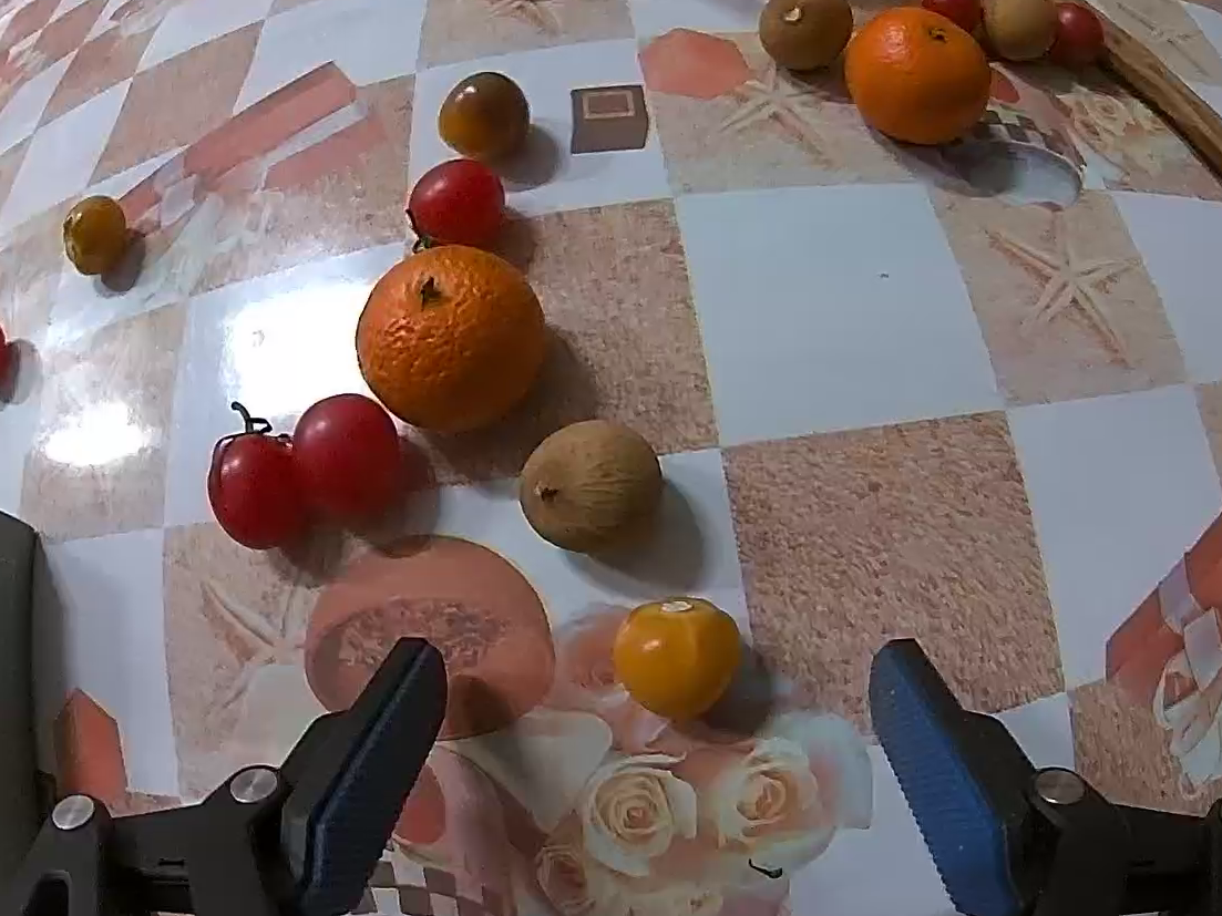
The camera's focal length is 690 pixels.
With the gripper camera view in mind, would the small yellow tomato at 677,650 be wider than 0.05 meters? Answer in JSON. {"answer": false}
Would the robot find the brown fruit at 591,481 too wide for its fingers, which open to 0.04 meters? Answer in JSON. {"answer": false}
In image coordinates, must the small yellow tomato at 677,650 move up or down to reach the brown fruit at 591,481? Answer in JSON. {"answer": "up"}
